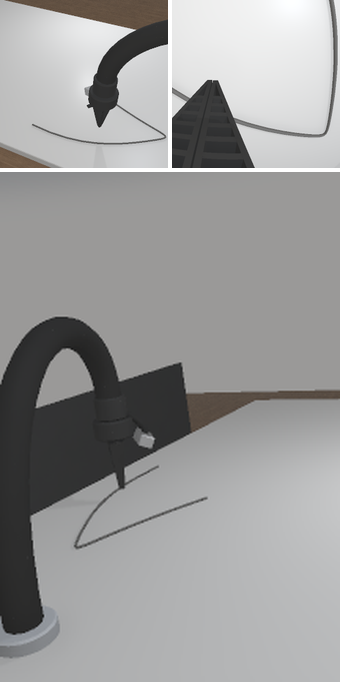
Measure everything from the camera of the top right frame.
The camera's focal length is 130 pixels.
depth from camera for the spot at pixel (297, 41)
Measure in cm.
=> 12.5 cm
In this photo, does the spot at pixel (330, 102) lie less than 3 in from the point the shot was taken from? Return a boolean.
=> false
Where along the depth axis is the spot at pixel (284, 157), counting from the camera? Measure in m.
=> 0.239 m
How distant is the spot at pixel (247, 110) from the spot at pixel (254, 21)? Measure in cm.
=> 9.8 cm
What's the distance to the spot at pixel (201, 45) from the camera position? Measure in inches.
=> 4.3 in
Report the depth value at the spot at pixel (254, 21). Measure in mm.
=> 108 mm
